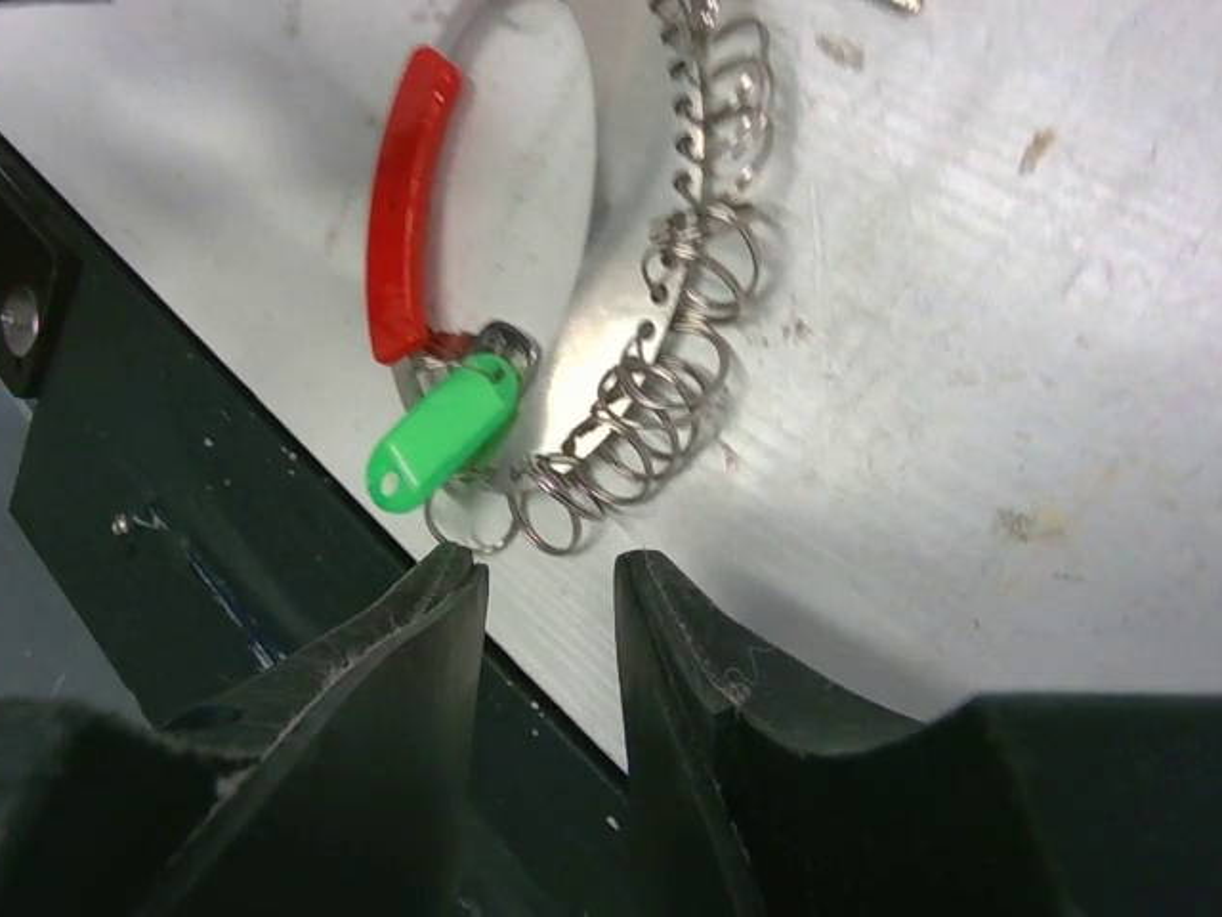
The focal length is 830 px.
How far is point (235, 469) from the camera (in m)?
0.28
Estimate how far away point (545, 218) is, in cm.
20.2
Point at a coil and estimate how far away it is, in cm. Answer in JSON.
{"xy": [661, 390], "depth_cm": 18.5}
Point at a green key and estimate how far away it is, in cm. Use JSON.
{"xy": [453, 421], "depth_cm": 20.3}
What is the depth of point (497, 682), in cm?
21.7
